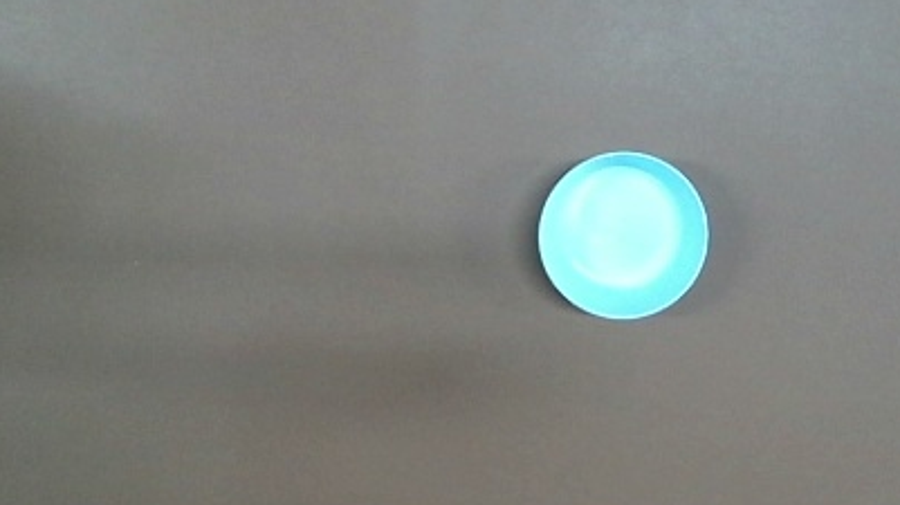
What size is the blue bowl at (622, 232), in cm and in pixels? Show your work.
True span ≈ 12.3 cm
Edge pixels: (539, 235), (708, 235)
Span in the image = 708 - 539 = 169 px
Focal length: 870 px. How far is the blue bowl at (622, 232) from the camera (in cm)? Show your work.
Depth = focal length * true span / span in the image = 870 * 12.3 / 169 = 63.3 cm
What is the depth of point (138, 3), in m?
0.65
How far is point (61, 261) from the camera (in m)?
0.68
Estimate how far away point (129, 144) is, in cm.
66.2
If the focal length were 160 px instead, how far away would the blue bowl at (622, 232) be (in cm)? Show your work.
Depth = focal length * true span / span in the image = 160 * 12.3 / 169 = 11.6 cm
